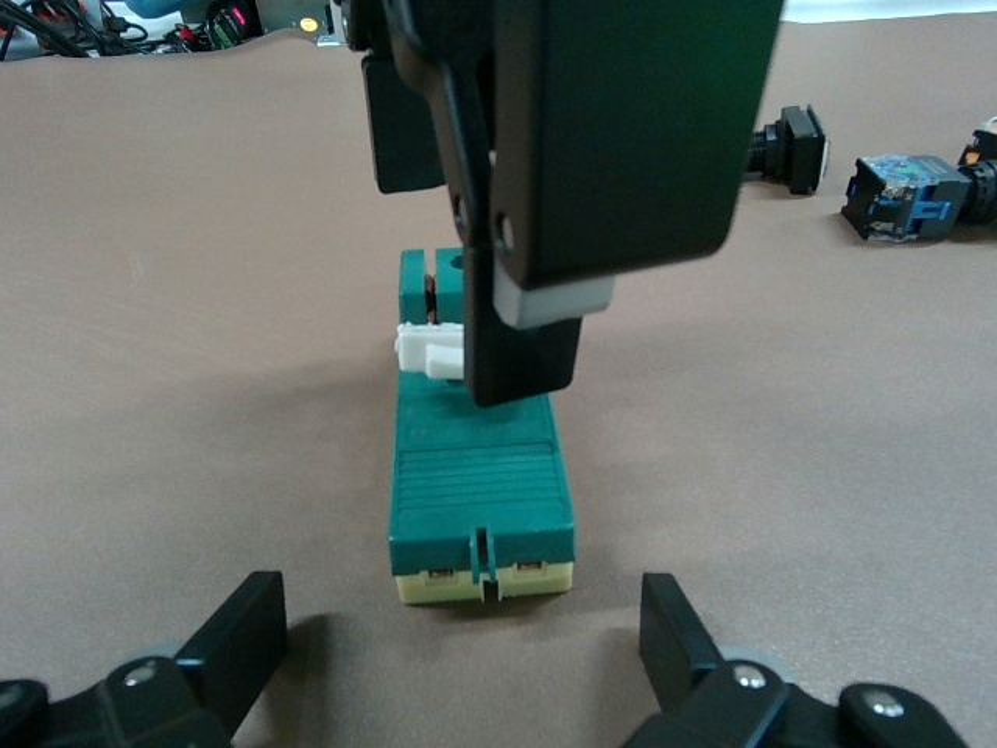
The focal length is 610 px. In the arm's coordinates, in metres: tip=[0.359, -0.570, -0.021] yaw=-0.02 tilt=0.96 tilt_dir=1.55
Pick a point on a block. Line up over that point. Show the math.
Block: pixel (475, 483)
Where the gripper would land: (465, 609)
Gap right in the picture ≈ 0.005 m
Gap up in the picture ≈ 0.011 m
Picture right, in the arm's axes = (cos(yaw), sin(yaw)) = (cos(-0.02), sin(-0.02)) = (1.000, -0.020)
Picture up, in the arm's axes = (-sin(yaw), cos(yaw)) = (0.020, 1.000)
Move = gap right × picture right + gap up × picture up = 0.005 × (1.000, -0.020) + 0.011 × (0.020, 1.000) = (0.005, 0.011) m
Target = tip + move = (0.359, -0.570) + (0.005, 0.011) = (0.364, -0.559) m
Distance to move = √(0.005² + 0.011²) = 0.012 m
Lined up before the move (within 0.02 m)? 0.012 < 0.02, so yes
